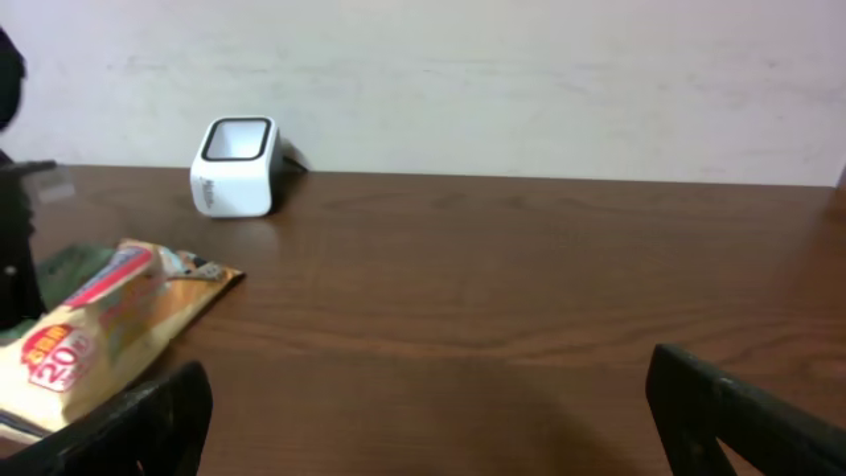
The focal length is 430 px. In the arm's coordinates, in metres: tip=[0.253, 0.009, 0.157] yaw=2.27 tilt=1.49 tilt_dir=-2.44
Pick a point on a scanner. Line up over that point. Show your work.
Scanner: pixel (238, 164)
Going straight down, the gripper lands: below the image
Offset right in the image ≈ -0.199 m
Offset up in the image ≈ 0.380 m
Image right, in the arm's axes = (cos(yaw), sin(yaw)) = (cos(2.27), sin(2.27)) = (-0.644, 0.765)
Image up, in the arm's axes = (-sin(yaw), cos(yaw)) = (-0.765, -0.644)
Move = offset right · image right + offset up · image up = -0.199 · (-0.644, 0.765) + 0.380 · (-0.765, -0.644) = (-0.163, -0.397) m
Goal = tip + move = (0.253, 0.009) + (-0.163, -0.397) = (0.090, -0.388) m
Distance to move = √((-0.163)² + (-0.397)²) = 0.429 m
Lined up before moving (within 0.02 m)? 0.429 ≥ 0.02, so no
